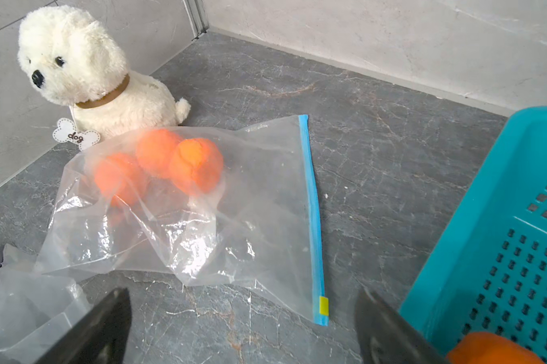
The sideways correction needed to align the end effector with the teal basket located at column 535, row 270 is 259 millimetres to the right.
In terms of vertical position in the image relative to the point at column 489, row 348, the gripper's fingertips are further up.
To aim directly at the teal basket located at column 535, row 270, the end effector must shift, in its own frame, down.
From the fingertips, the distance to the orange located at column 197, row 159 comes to 248 millimetres.
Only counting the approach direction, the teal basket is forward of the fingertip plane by 111 millimetres.
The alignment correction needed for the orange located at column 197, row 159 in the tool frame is 64 millimetres to the left and 75 millimetres down.
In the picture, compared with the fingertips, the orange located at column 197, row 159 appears higher.
